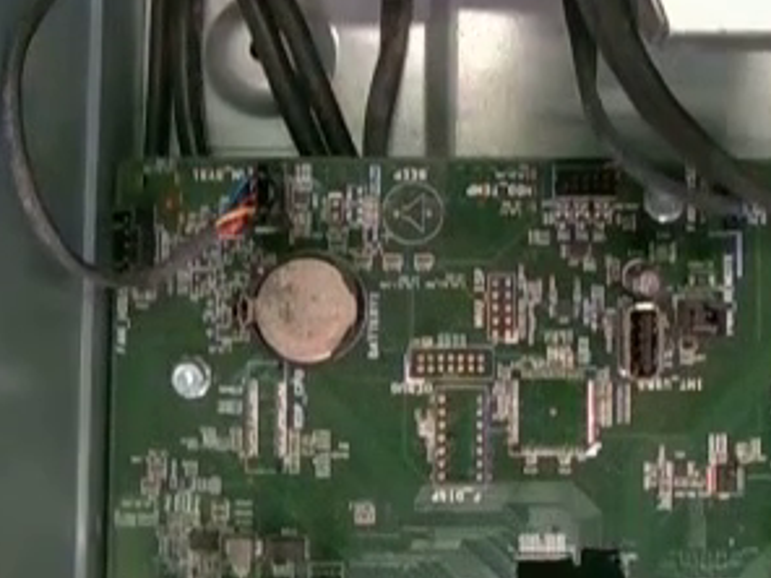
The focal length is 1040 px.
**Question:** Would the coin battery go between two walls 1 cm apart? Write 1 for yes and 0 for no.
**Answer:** 0

